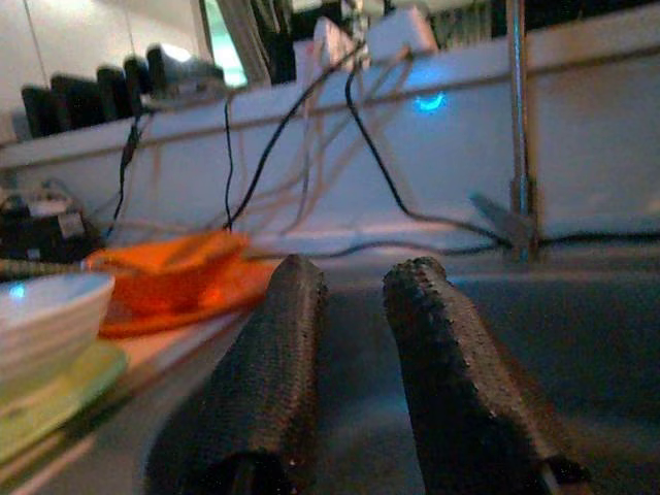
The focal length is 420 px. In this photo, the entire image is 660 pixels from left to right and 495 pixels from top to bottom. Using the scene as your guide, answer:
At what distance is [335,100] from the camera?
53.3cm

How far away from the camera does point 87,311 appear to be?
0.272 m

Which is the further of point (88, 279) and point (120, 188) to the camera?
point (120, 188)

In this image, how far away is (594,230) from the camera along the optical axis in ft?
1.565

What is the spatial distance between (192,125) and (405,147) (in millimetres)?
318

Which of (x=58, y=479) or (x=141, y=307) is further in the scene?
(x=141, y=307)

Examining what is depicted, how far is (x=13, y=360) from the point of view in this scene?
0.792 ft

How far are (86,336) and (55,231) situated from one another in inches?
19.56

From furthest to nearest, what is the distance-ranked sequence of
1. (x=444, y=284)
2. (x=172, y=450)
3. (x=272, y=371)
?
(x=172, y=450)
(x=444, y=284)
(x=272, y=371)

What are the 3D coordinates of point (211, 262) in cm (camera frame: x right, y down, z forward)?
(-12.1, 2.0, 42.1)

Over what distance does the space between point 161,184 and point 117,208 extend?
0.112m

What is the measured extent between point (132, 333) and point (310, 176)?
0.311 meters

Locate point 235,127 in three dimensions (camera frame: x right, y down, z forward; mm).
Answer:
(-137, -166, 596)

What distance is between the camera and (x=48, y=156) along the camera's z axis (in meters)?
0.749

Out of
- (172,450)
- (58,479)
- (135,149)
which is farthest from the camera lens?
(135,149)

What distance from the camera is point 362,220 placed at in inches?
22.91

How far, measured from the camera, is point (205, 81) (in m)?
0.548

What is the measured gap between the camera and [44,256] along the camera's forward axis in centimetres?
66.1

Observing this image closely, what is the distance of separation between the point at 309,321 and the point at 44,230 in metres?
0.753

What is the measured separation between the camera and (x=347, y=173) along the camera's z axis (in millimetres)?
573

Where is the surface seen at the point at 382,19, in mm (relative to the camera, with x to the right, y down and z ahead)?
(59, -257, 473)

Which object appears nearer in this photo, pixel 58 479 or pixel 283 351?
pixel 283 351

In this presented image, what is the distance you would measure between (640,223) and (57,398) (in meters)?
0.577
